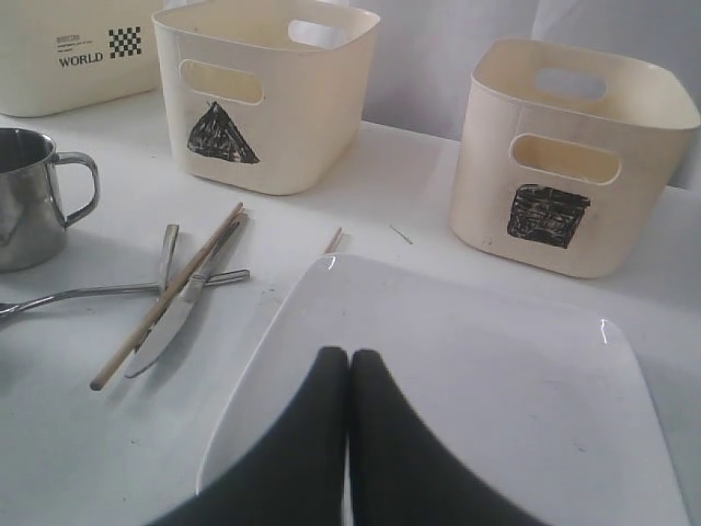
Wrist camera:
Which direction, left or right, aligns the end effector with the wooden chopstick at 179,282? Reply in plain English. Looks like left.
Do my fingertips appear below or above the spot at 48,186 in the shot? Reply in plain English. The fingertips appear below the spot at 48,186 in the shot.
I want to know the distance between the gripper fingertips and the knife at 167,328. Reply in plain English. Distance is 272mm.
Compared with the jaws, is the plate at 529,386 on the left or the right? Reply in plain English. Right!
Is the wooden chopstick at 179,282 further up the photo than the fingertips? Yes.
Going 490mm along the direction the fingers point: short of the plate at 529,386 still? no
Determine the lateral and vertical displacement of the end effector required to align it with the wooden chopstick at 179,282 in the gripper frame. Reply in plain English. It's 122mm left and 96mm down in the gripper's frame.
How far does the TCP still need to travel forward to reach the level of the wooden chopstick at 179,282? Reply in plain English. 262mm from the fingertips.
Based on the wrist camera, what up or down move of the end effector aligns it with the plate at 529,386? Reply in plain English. Offset is 143mm down.
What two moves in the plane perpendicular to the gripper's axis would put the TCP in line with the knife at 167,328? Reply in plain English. Aligning the claw with the knife at 167,328 in the gripper frame takes 119mm left and 110mm down.
